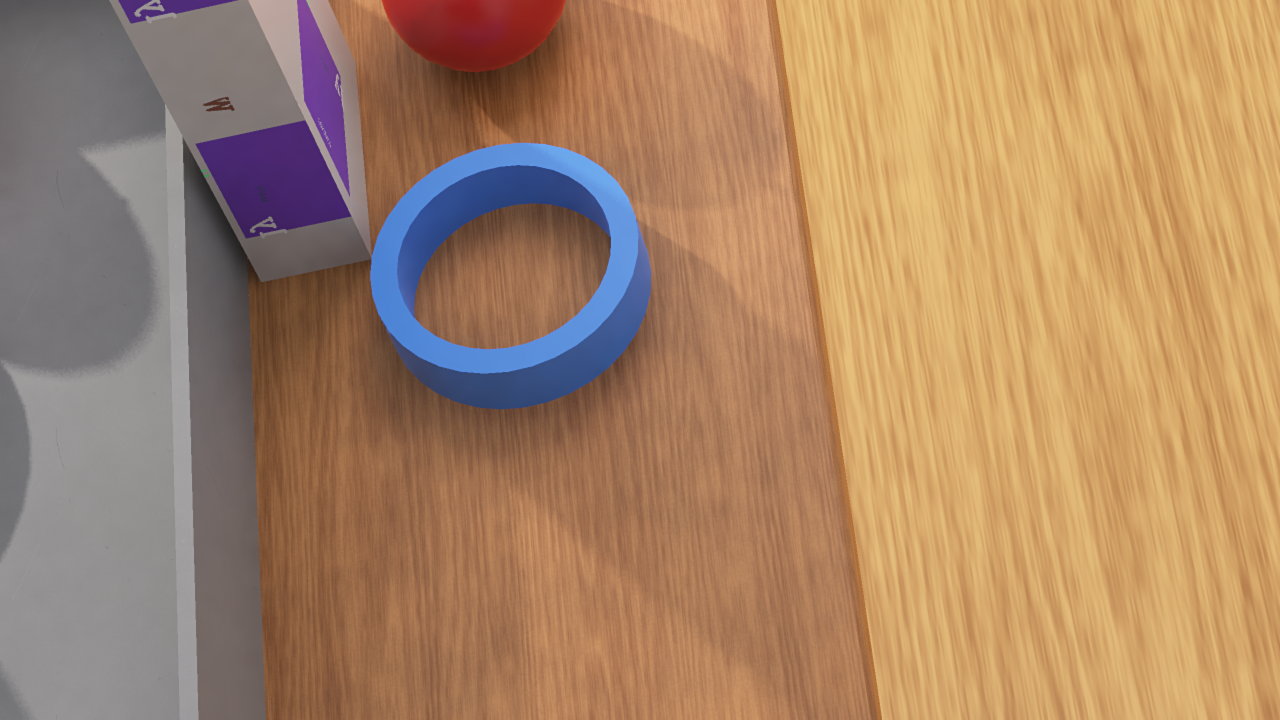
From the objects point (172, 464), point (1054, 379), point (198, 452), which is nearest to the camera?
point (198, 452)

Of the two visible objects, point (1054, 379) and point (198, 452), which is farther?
point (1054, 379)

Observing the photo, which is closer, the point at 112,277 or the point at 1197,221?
the point at 112,277

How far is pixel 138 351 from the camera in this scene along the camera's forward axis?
3.600 ft

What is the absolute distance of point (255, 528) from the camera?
3.440ft

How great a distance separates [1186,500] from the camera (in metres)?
1.702

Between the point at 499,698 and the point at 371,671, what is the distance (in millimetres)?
46

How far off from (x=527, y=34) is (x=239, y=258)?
13.1 centimetres

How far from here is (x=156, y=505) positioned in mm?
1061

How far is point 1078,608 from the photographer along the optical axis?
1680 mm

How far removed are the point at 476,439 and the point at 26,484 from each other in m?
0.161

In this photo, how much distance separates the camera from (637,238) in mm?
1056

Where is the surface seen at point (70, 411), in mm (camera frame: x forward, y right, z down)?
(1089, -202, 18)

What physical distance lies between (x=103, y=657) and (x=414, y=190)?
0.196 metres

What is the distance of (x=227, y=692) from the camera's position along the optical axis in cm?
97.1

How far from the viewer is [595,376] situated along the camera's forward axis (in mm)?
1058

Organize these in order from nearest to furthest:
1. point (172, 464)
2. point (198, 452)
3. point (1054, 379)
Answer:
point (198, 452), point (172, 464), point (1054, 379)

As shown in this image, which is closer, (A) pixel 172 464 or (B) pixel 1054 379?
(A) pixel 172 464

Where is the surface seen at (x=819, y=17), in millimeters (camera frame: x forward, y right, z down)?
(1927, 113, -215)

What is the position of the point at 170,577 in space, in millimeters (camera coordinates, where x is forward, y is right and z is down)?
(1045, -160, 74)

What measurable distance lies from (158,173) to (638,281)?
0.657 feet

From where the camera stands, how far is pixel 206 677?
0.949 m

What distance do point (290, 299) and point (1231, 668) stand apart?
726 mm
